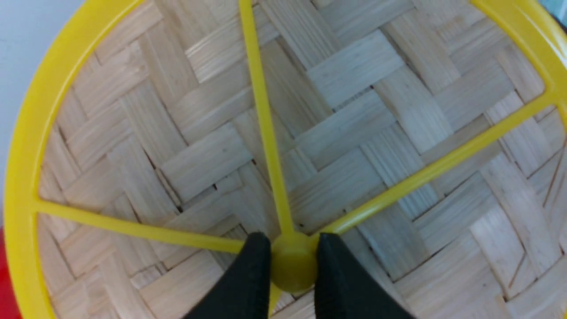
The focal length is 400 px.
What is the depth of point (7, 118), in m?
0.260
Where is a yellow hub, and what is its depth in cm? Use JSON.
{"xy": [294, 258], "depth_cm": 11.1}
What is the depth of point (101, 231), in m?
0.132
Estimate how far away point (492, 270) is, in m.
0.126
